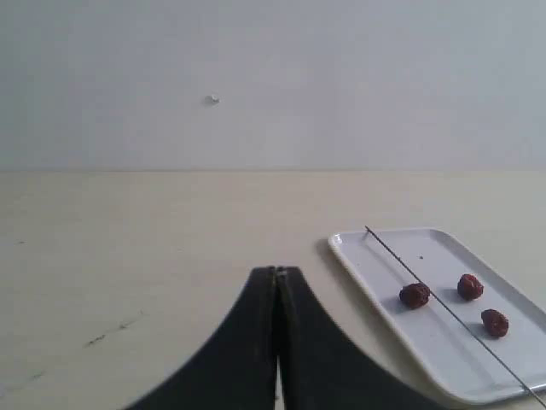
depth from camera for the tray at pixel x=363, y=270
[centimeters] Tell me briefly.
Its depth is about 51 cm.
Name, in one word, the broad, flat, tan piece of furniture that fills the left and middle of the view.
Table
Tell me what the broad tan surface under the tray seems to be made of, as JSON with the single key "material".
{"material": "wood"}
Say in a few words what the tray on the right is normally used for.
holding or carrying items
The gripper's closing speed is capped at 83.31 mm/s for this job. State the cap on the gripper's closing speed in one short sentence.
The gripper's closing speed is capped at 83.31 mm/s.
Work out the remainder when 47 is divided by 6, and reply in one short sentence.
The remainder is 5.
